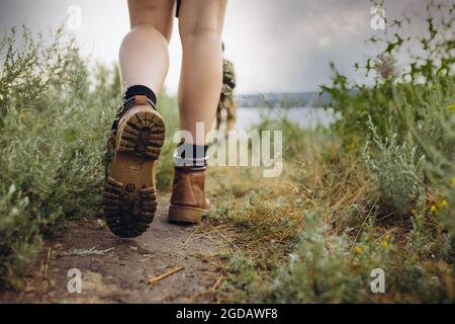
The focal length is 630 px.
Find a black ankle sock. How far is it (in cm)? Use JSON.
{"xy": [191, 156], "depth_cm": 151.9}
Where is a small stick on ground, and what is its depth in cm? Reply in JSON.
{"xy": [165, 275], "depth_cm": 123.7}
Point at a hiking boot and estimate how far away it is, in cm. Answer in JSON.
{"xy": [132, 168], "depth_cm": 130.4}
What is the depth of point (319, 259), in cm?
112.8
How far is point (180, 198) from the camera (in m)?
1.532
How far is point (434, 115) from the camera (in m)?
1.575
